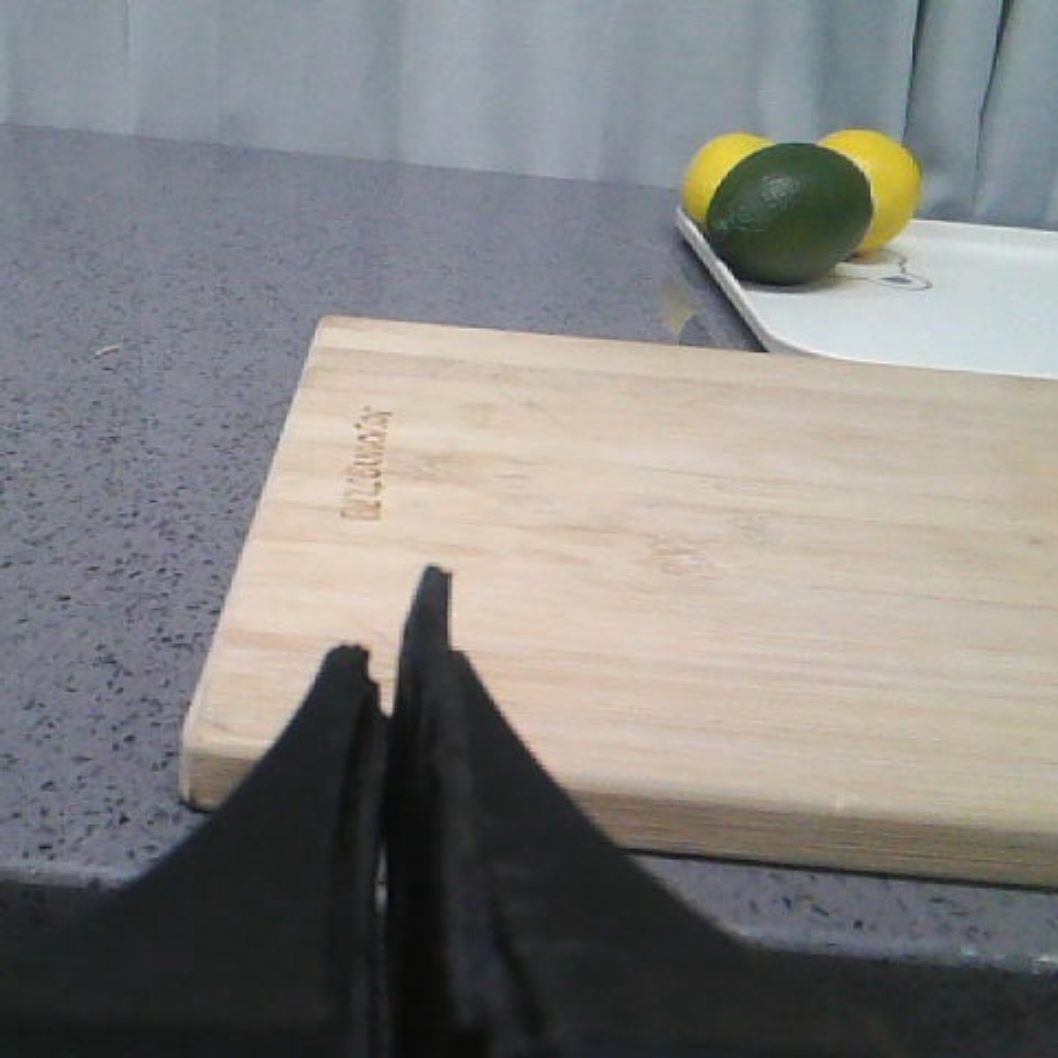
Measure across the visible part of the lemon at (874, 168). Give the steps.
Actual span ≈ 6.1 cm
Edge pixels: (860, 128), (897, 232)
Span in the image = √((897 - 860)² + (232 - 128)²) = 110 px
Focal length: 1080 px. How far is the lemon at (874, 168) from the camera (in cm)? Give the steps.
Depth = focal length · actual span / span in the image = 1080 · 6.1 / 110 = 59.9 cm
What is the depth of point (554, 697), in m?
0.21
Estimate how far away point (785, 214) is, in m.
0.51
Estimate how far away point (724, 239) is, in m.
0.52
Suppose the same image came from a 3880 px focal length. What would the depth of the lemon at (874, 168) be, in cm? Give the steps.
Depth = focal length · actual span / span in the image = 3880 · 6.1 / 110 = 215.2 cm
